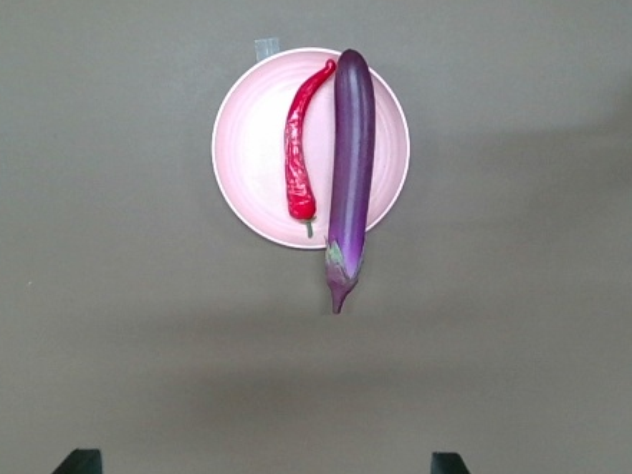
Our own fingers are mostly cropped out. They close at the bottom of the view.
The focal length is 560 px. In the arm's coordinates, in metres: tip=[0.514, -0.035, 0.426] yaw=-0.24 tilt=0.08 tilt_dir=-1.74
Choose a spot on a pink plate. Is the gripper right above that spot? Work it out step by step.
Pink plate: pixel (250, 122)
Where the gripper would land: (292, 247)
Gap right in the image ≈ -0.040 m
Gap up in the image ≈ 0.129 m
Image right, in the arm's axes = (cos(yaw), sin(yaw)) = (cos(-0.24), sin(-0.24)) = (0.971, -0.238)
Image up, in the arm's axes = (-sin(yaw), cos(yaw)) = (0.238, 0.971)
Move = gap right * image right + gap up * image up = -0.040 * (0.971, -0.238) + 0.129 * (0.238, 0.971) = (-0.008, 0.135) m
Target = tip + move = (0.514, -0.035) + (-0.008, 0.135) = (0.506, 0.100) m
Length of the move = sqrt((-0.008)^2 + 0.135^2) = 0.135 m
Lined up (within 0.02 m)? 0.135 >= 0.02, so no
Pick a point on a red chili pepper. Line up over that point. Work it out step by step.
Red chili pepper: pixel (301, 201)
Where the gripper would land: (292, 247)
Gap right in the image ≈ 0.011 m
Gap up in the image ≈ 0.050 m
Image right, in the arm's axes = (cos(yaw), sin(yaw)) = (cos(-0.24), sin(-0.24)) = (0.971, -0.238)
Image up, in the arm's axes = (-sin(yaw), cos(yaw)) = (0.238, 0.971)
Move = gap right * image right + gap up * image up = 0.011 * (0.971, -0.238) + 0.050 * (0.238, 0.971) = (0.023, 0.046) m
Target = tip + move = (0.514, -0.035) + (0.023, 0.046) = (0.537, 0.011) m
Length of the move = sqrt(0.023^2 + 0.046^2) = 0.051 m
Lined up to begin with (within 0.02 m)? 0.051 >= 0.02, so no
